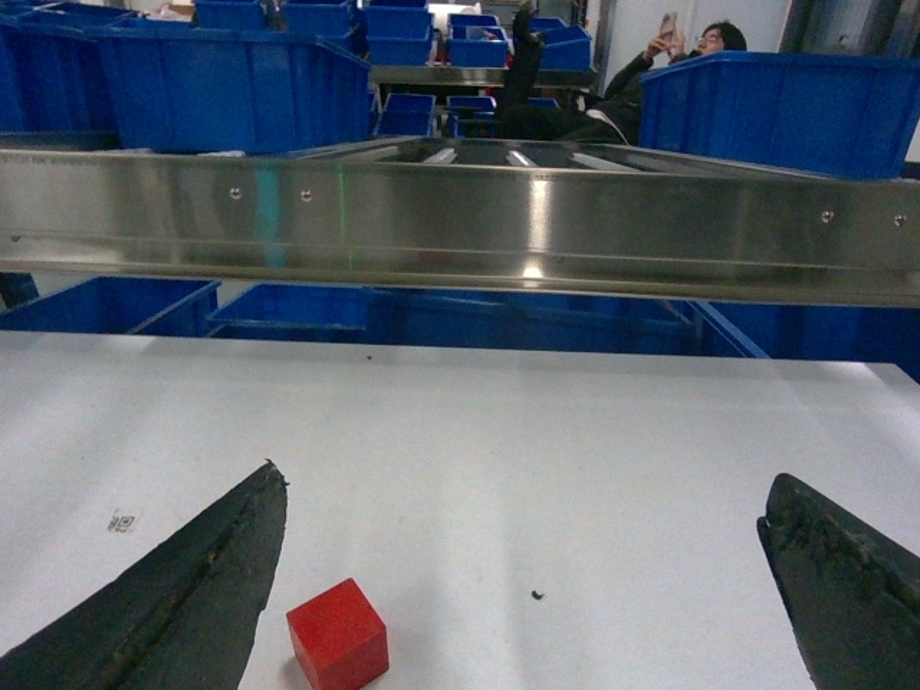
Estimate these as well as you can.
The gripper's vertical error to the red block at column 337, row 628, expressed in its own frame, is 17.2 cm down.
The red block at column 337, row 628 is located 20.8 cm from the end effector's fingertips.
